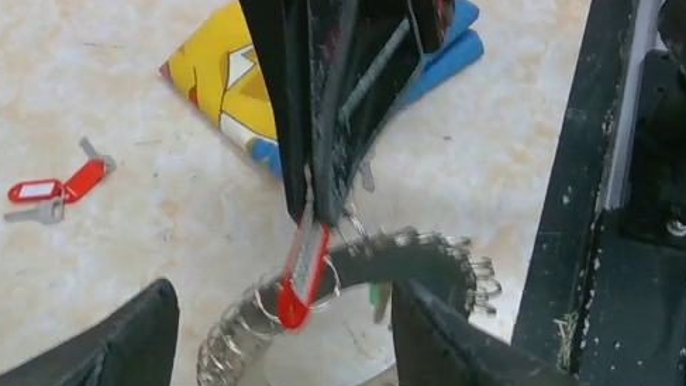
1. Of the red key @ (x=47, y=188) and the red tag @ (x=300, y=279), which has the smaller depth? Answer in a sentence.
The red tag is closer.
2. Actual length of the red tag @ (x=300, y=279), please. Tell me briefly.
0.037 m or so.
